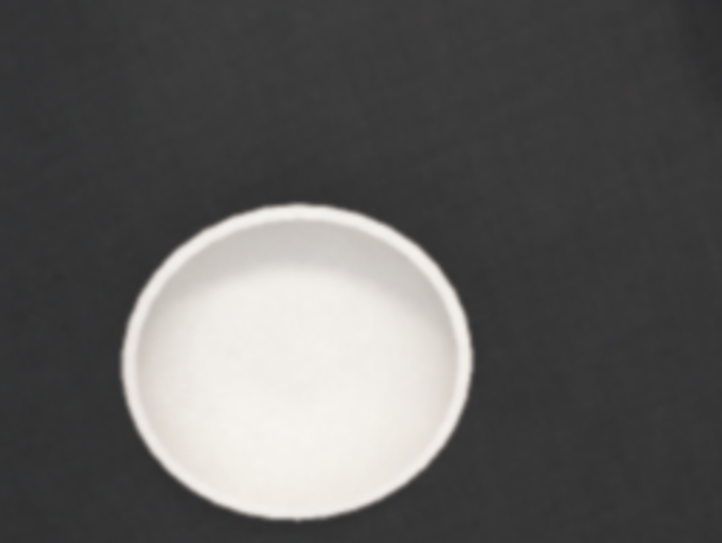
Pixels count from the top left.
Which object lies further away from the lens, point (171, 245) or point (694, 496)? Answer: Point (694, 496).
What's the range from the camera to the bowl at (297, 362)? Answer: 25.9 cm.
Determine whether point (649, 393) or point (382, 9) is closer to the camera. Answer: Point (382, 9).
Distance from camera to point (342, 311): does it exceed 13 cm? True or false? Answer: True.
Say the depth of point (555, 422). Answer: 28.1 cm.
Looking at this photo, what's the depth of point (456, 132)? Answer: 24.5 cm.
